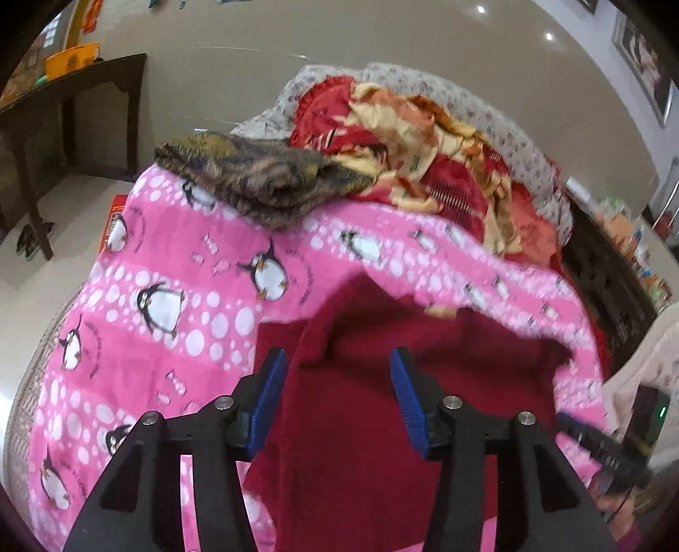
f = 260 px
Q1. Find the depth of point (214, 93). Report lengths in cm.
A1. 88.9

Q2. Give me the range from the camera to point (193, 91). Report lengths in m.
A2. 0.871

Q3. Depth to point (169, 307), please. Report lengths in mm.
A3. 210

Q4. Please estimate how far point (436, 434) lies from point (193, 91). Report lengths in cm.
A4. 148.5

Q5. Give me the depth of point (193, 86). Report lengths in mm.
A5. 849

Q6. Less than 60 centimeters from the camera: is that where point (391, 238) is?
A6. yes

